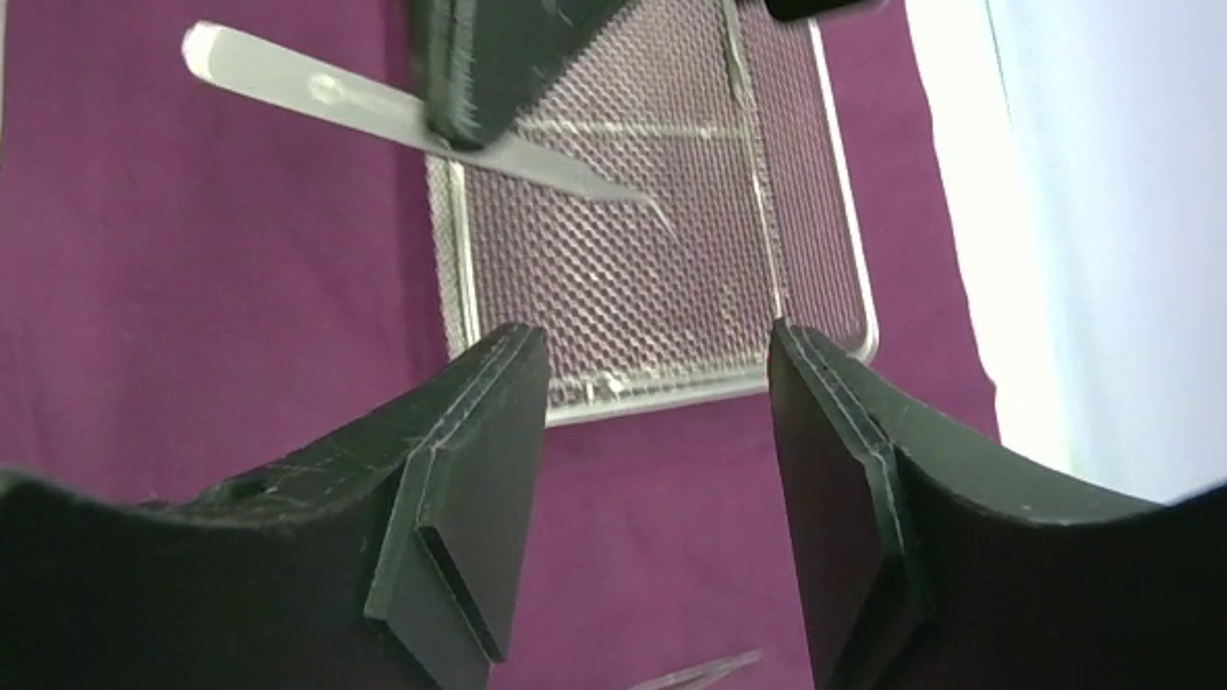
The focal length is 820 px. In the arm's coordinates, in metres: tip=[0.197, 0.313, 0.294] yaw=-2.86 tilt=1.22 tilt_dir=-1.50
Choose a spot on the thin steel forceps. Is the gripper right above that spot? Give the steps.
Thin steel forceps: pixel (353, 108)
Where the gripper would land: (352, 417)
Gap right in the picture ≈ -0.053 m
Gap up in the picture ≈ 0.032 m
Picture right, in the arm's axes = (cos(yaw), sin(yaw)) = (cos(-2.86), sin(-2.86)) = (-0.961, -0.278)
Picture up, in the arm's axes = (-sin(yaw), cos(yaw)) = (0.278, -0.961)
Move = gap right * picture right + gap up * picture up = -0.053 * (-0.961, -0.278) + 0.032 * (0.278, -0.961) = (0.060, -0.016) m
New position = tip + move = (0.197, 0.313) + (0.060, -0.016) = (0.257, 0.297) m
Length of the move = sqrt(0.060^2 + (-0.016)^2) = 0.062 m
Lined up (within 0.02 m)? 0.062 >= 0.02, so no
